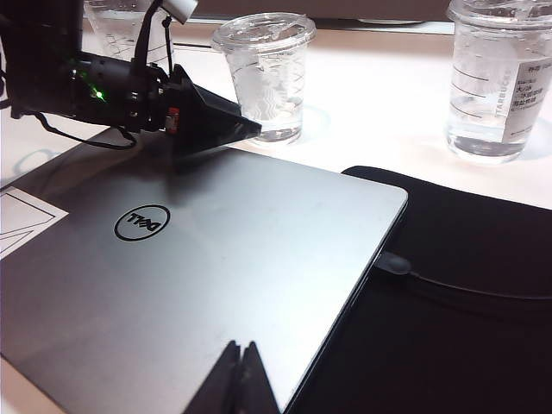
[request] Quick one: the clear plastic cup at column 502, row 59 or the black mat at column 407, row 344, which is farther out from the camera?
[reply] clear plastic cup
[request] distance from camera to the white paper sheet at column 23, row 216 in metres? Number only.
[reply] 0.312
